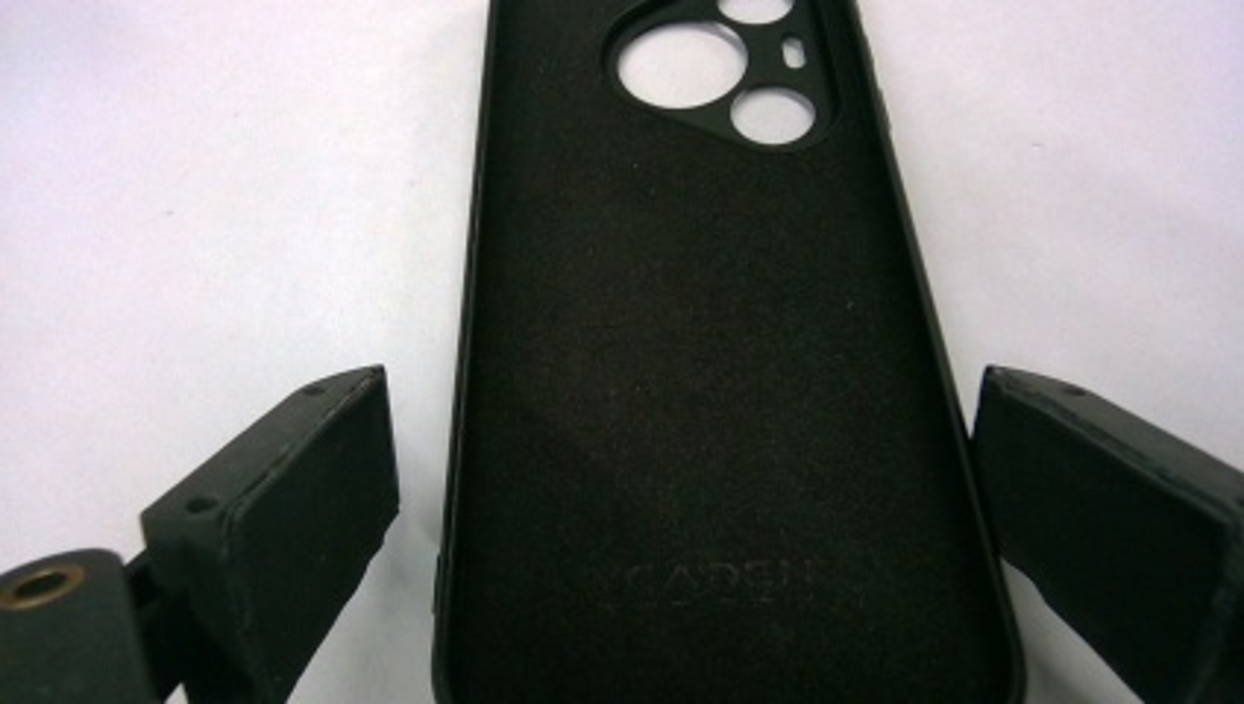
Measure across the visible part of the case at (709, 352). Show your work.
Physical size ≈ 8.5 cm
Edge pixels: (459, 352), (943, 352)
Size in pixels = 943 - 459 = 484 px
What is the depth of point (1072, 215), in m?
0.120
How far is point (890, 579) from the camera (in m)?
0.084
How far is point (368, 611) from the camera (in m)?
0.099
